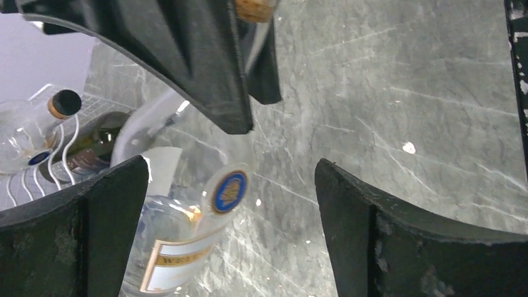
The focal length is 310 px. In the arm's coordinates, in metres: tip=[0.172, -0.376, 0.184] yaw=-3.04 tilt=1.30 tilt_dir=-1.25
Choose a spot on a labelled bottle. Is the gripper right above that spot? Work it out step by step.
Labelled bottle: pixel (5, 143)
Going straight down, the gripper lands at: (350, 198)
Gap right in the image ≈ -0.405 m
Gap up in the image ≈ 0.079 m
Image right, in the arm's axes = (cos(yaw), sin(yaw)) = (cos(-3.04), sin(-3.04)) = (-0.995, -0.101)
Image up, in the arm's axes = (-sin(yaw), cos(yaw)) = (0.101, -0.995)
Move = gap right × image right + gap up × image up = -0.405 × (-0.995, -0.101) + 0.079 × (0.101, -0.995) = (0.411, -0.038) m
Goal = tip + move = (0.172, -0.376) + (0.411, -0.038) = (0.583, -0.414) m
Distance to move = √(0.411² + (-0.038)²) = 0.413 m
Lined up (within 0.02 m)? 0.413 ≥ 0.02, so no
